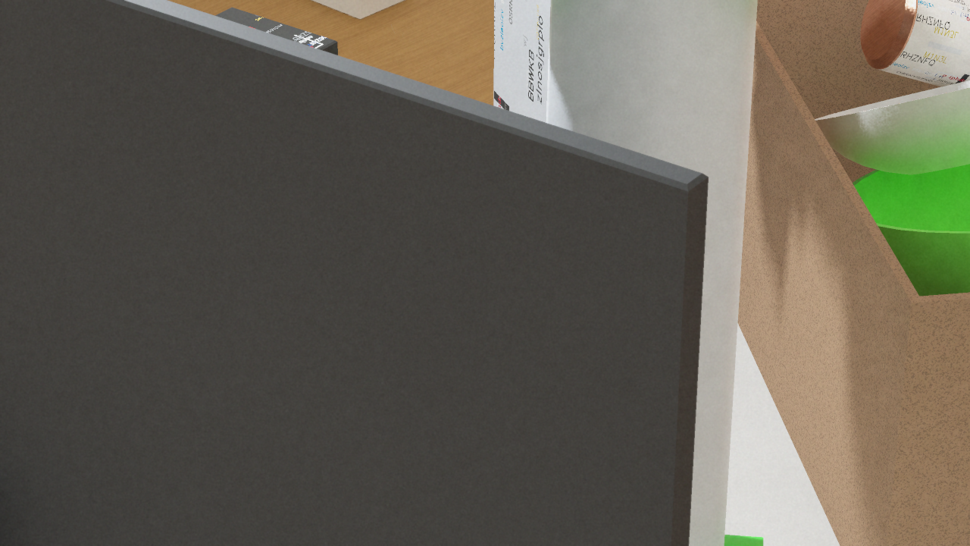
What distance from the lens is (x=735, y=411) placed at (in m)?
1.26

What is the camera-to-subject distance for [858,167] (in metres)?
1.42

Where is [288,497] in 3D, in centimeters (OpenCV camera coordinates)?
(-5.0, 5.7, 62.9)

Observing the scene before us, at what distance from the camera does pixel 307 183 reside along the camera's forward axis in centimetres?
57.7

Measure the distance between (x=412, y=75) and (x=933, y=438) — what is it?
2.24 meters

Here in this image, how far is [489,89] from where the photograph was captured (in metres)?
3.21

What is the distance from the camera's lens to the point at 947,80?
131.0 centimetres

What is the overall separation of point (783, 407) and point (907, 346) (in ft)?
0.73

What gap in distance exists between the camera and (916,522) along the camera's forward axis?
3.536 ft

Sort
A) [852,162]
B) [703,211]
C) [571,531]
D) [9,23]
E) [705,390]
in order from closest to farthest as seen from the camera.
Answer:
[703,211] → [571,531] → [9,23] → [705,390] → [852,162]

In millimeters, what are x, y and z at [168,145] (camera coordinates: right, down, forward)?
(-77, -31, 601)

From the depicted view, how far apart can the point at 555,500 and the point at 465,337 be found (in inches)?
1.72

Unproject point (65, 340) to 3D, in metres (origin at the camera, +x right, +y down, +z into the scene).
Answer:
(-0.112, 0.018, 0.658)

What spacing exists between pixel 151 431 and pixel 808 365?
59.3 centimetres

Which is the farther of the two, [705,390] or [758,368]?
[758,368]

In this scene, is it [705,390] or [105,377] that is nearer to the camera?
[105,377]

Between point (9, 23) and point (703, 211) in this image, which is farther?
point (9, 23)

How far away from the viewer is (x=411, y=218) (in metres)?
0.56

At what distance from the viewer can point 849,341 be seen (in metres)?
1.12

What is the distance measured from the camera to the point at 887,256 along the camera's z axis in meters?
1.05

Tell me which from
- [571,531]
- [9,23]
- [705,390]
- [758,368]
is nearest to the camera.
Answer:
[571,531]

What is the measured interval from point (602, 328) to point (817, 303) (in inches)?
25.26

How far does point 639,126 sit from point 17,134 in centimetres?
18.3
